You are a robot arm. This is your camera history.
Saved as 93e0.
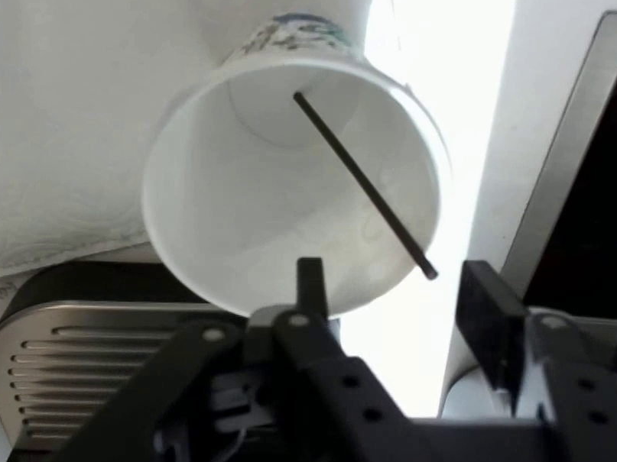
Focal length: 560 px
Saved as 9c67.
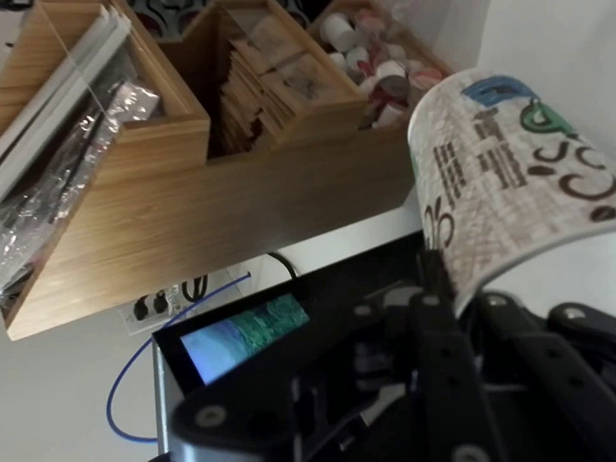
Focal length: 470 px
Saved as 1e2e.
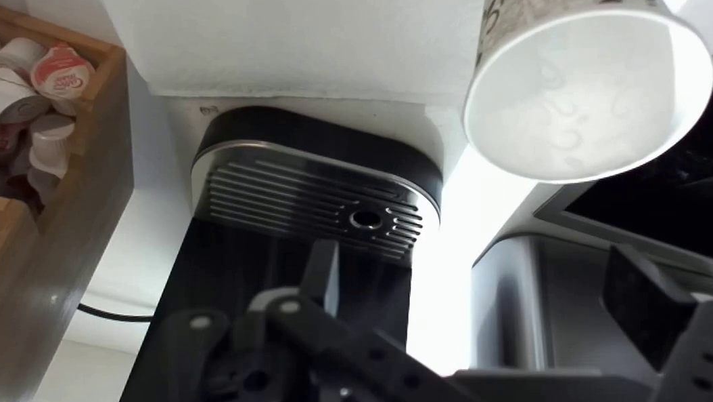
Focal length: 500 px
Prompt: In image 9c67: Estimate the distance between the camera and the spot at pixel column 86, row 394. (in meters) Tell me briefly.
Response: Close to 0.887 metres.

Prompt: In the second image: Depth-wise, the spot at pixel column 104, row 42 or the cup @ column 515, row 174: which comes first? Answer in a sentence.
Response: The cup @ column 515, row 174 sits closer.

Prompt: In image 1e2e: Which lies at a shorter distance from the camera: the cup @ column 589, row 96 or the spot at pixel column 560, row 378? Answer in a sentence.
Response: The spot at pixel column 560, row 378 is closest.

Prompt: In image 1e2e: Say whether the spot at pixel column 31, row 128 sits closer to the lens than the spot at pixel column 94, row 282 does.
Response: Yes

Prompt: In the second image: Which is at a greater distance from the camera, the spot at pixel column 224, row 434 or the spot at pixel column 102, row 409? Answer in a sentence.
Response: The spot at pixel column 102, row 409 is further away.

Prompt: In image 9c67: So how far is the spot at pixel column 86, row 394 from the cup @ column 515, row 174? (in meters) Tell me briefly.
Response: Estimated: 0.931 metres.

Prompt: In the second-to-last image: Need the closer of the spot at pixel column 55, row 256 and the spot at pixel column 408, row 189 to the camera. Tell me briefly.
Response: The spot at pixel column 55, row 256.

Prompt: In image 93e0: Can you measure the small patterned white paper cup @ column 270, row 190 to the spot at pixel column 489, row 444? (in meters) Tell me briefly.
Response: Best guess: 0.160 metres.

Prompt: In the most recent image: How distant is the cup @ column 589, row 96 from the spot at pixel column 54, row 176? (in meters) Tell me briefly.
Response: ~0.340 metres

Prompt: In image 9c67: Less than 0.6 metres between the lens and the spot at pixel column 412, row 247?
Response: Yes

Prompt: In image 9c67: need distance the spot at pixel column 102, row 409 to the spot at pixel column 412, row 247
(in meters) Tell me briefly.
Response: Around 0.700 metres, point to point.

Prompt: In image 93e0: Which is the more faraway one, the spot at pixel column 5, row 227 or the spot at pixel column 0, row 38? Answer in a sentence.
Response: The spot at pixel column 5, row 227 is more distant.

